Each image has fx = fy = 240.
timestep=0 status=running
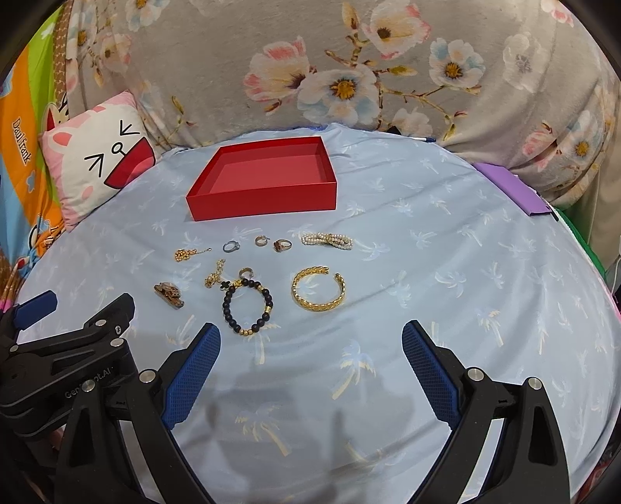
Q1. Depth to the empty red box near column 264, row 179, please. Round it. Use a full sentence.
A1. From the lens, the empty red box near column 264, row 179 is about 46 centimeters away.

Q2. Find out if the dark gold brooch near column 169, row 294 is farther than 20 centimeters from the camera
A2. yes

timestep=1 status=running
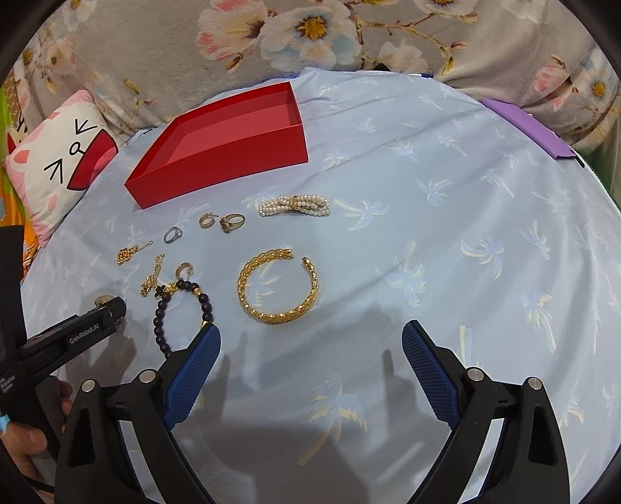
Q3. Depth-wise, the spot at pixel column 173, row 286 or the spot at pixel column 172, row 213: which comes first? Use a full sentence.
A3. Between the spot at pixel column 173, row 286 and the spot at pixel column 172, row 213, the one more in the foreground is the spot at pixel column 173, row 286.

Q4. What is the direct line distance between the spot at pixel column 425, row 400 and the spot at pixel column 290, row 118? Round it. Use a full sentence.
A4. The real-world distance between the spot at pixel column 425, row 400 and the spot at pixel column 290, row 118 is approximately 41 centimeters.

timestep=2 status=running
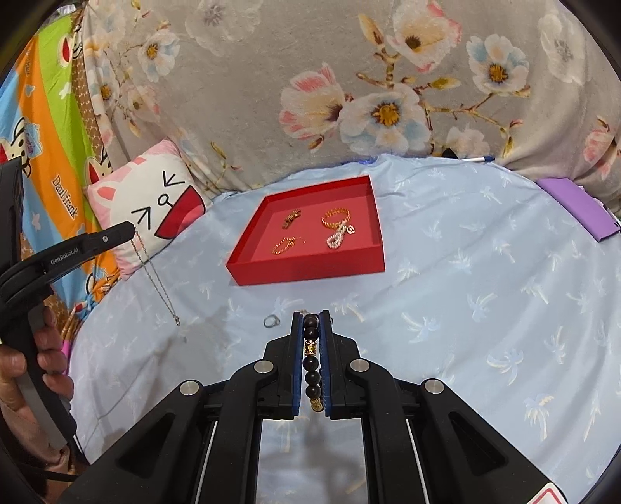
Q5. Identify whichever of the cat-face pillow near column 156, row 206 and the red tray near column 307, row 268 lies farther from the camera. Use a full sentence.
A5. Of the cat-face pillow near column 156, row 206 and the red tray near column 307, row 268, the one sitting further away is the cat-face pillow.

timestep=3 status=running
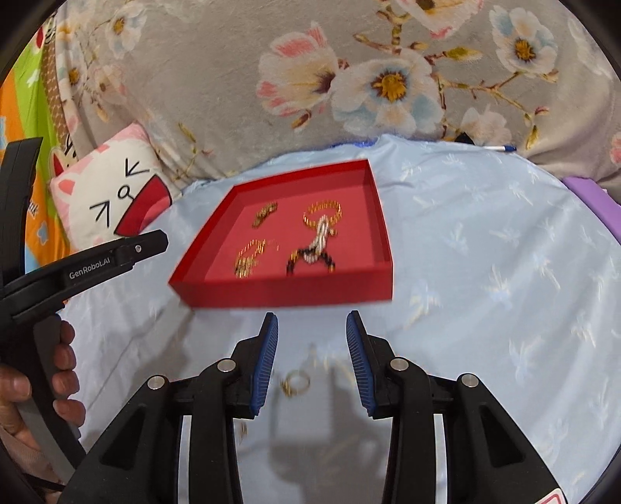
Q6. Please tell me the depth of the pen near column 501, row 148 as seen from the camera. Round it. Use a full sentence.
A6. The z-distance from the camera to the pen near column 501, row 148 is 35 centimeters.

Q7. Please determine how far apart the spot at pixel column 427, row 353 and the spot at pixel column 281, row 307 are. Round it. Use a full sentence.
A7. In the real scene, the spot at pixel column 427, row 353 and the spot at pixel column 281, row 307 are separated by 15 centimeters, point to point.

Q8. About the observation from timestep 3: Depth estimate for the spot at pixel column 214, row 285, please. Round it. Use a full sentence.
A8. Along the camera's viewing axis, the spot at pixel column 214, row 285 is 23 centimeters out.

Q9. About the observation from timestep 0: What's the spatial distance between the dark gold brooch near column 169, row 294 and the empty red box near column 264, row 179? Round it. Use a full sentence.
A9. From the dark gold brooch near column 169, row 294 to the empty red box near column 264, row 179 it is 30 centimeters.

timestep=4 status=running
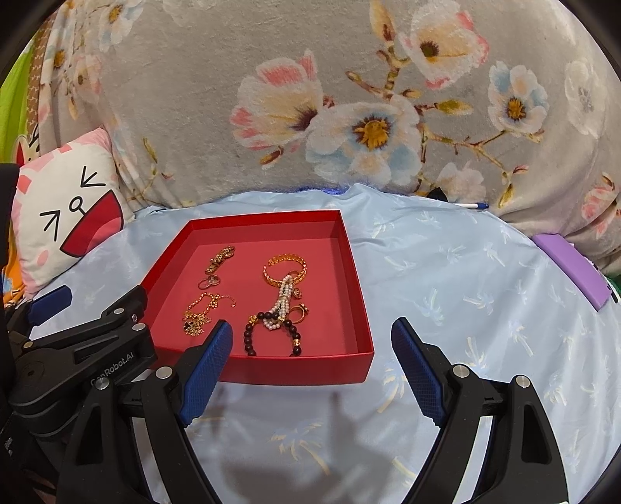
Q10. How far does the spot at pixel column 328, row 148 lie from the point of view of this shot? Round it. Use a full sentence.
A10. In camera coordinates, the spot at pixel column 328, row 148 has a depth of 42 centimeters.

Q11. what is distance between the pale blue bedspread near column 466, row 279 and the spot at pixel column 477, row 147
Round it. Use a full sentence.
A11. The distance from the pale blue bedspread near column 466, row 279 to the spot at pixel column 477, row 147 is 28 centimeters.

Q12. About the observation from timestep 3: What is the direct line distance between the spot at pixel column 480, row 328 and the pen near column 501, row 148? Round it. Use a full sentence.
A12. In the real scene, the spot at pixel column 480, row 328 and the pen near column 501, row 148 are separated by 44 centimeters, point to point.

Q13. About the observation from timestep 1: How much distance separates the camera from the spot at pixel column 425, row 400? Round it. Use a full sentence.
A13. The estimated depth of the spot at pixel column 425, row 400 from the camera is 11 centimeters.

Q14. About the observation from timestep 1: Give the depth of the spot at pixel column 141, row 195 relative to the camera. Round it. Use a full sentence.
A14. Seen from the camera, the spot at pixel column 141, row 195 lies at a depth of 25 centimeters.

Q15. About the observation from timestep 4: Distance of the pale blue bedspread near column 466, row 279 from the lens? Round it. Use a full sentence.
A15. Relative to the camera, the pale blue bedspread near column 466, row 279 sits at a depth of 28 centimeters.

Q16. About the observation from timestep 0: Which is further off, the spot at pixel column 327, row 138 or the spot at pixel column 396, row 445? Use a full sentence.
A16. Between the spot at pixel column 396, row 445 and the spot at pixel column 327, row 138, the one that lies farther from the camera is the spot at pixel column 327, row 138.

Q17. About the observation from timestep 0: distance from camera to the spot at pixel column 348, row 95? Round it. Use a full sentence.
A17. Looking through the camera, the spot at pixel column 348, row 95 is about 52 centimeters away.

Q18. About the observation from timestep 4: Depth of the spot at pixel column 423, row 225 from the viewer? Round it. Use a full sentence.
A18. The distance between the camera and the spot at pixel column 423, row 225 comes out to 35 centimeters.

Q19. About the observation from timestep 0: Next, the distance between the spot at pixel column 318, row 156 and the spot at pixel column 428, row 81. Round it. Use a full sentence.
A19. The spot at pixel column 318, row 156 and the spot at pixel column 428, row 81 are 38 centimeters apart.

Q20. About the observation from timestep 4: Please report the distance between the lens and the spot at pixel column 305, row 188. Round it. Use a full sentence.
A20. From the look of it, the spot at pixel column 305, row 188 is 48 centimeters from the camera.

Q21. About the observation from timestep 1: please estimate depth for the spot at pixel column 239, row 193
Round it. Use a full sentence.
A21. Seen from the camera, the spot at pixel column 239, row 193 lies at a depth of 25 centimeters.

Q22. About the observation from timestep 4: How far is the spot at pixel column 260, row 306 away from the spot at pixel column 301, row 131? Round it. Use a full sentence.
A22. A straight line from the spot at pixel column 260, row 306 to the spot at pixel column 301, row 131 would be 32 centimeters long.

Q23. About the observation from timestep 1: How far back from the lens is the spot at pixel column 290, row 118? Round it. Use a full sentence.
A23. The spot at pixel column 290, row 118 is at a depth of 35 centimeters.

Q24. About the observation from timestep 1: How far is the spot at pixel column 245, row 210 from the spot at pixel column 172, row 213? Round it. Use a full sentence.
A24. The direct distance between the spot at pixel column 245, row 210 and the spot at pixel column 172, row 213 works out to 10 centimeters.

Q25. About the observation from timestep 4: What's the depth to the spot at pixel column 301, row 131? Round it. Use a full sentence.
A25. The distance between the lens and the spot at pixel column 301, row 131 is 39 centimeters.

